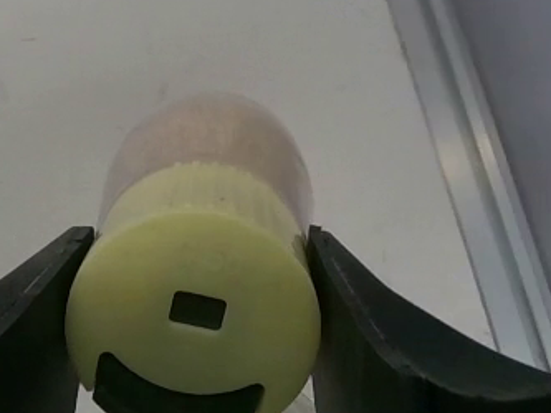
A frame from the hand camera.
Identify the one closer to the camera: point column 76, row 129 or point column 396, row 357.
Point column 396, row 357
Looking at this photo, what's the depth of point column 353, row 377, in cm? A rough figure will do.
10 cm
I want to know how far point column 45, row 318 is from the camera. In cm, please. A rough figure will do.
11 cm
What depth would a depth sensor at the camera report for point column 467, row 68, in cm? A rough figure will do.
47 cm
